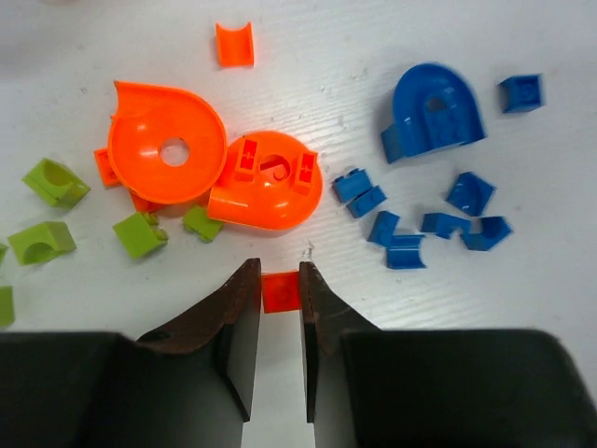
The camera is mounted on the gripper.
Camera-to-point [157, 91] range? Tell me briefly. 15 centimeters from the camera.
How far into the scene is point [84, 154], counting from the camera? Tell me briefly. About 16 centimeters.
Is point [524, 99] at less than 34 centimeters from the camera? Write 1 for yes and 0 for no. 1
